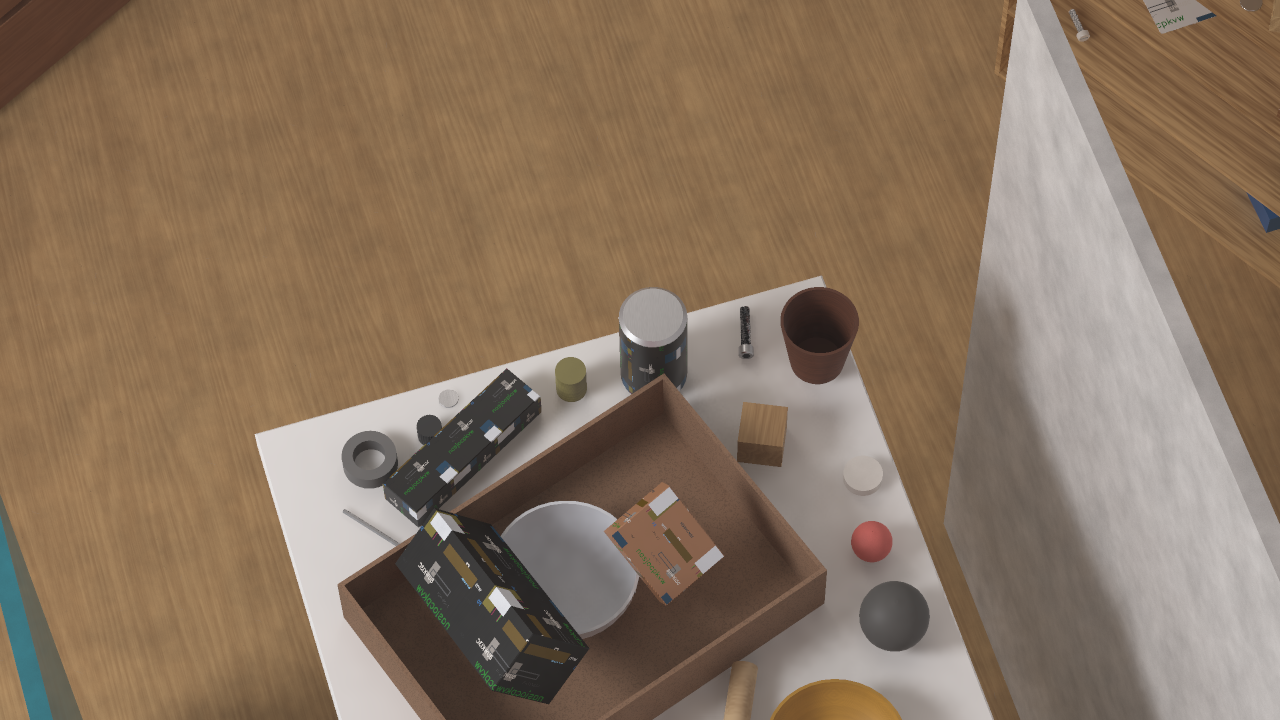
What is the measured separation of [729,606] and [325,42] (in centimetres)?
140.5

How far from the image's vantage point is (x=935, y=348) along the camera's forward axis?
4506mm

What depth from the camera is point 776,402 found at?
3675 millimetres

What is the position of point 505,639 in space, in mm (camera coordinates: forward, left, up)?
(3382, 122, -253)

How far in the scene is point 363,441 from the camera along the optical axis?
3.64 metres

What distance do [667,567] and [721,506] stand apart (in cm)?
14.0

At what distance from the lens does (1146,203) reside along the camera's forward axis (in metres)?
4.60

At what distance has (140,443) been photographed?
14.619 feet

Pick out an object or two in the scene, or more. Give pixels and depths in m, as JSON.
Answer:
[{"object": "ball", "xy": [871, 541], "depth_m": 3.561}]

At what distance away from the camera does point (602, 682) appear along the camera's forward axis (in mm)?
3532

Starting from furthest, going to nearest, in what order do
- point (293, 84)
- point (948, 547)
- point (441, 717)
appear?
point (293, 84), point (948, 547), point (441, 717)

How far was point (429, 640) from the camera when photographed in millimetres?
3555

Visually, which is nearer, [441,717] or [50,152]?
[441,717]

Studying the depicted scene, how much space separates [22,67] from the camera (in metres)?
4.64

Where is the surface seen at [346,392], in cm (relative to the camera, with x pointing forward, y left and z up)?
(448.6, 35.3, -3.9)

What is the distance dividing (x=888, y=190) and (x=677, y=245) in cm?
27.2

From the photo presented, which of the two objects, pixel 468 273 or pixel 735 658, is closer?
pixel 735 658

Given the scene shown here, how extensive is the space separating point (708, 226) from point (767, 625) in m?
1.15
